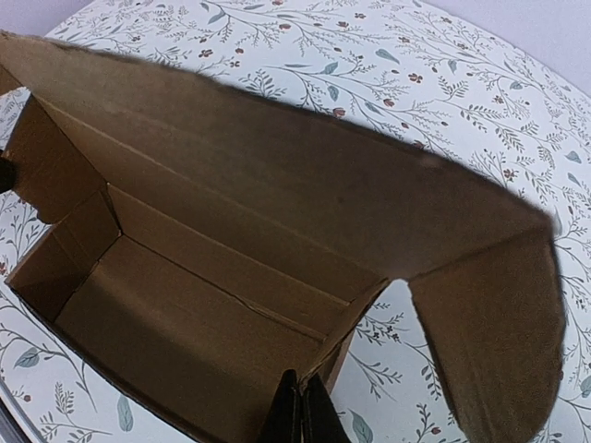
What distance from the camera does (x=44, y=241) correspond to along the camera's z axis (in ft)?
0.48

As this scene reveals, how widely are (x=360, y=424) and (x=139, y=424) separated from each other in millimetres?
176

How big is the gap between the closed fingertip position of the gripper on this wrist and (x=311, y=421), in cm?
2.9

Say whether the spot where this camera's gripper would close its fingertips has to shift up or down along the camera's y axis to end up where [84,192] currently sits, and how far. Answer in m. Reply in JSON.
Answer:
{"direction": "up", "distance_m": 0.069}

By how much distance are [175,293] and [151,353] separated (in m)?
0.04

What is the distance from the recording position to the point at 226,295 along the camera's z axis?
19.6cm

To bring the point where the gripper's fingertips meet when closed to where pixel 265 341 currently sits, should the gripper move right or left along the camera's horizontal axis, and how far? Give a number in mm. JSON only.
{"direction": "left", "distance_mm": 21}

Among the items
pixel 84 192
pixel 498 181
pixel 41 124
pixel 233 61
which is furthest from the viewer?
pixel 233 61

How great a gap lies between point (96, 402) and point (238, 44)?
373 millimetres

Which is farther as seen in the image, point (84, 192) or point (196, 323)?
point (196, 323)

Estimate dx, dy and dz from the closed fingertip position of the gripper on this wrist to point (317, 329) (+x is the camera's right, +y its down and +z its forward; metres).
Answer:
(0.011, 0.014, 0.090)

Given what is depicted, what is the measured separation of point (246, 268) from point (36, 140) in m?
0.13

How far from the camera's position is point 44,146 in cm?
12.0

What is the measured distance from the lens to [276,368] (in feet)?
0.58

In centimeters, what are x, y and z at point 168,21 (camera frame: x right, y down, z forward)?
(-18.0, -27.7, 35.6)

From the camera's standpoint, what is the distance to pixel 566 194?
244mm

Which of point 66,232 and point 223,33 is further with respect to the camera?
point 223,33

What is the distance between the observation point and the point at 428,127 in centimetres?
26.9

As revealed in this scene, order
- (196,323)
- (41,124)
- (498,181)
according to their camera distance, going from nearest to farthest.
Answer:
(41,124) → (196,323) → (498,181)

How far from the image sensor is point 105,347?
0.553ft

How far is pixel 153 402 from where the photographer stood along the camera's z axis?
0.513 ft

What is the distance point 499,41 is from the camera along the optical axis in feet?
1.20

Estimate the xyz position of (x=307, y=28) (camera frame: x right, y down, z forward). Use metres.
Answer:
(0.014, -0.237, 0.340)

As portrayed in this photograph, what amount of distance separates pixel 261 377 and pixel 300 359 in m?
0.03

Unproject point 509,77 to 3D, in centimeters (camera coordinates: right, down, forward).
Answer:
(28.1, -18.9, 32.2)

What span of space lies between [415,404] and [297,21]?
41.9cm

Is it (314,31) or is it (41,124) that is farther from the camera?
(314,31)
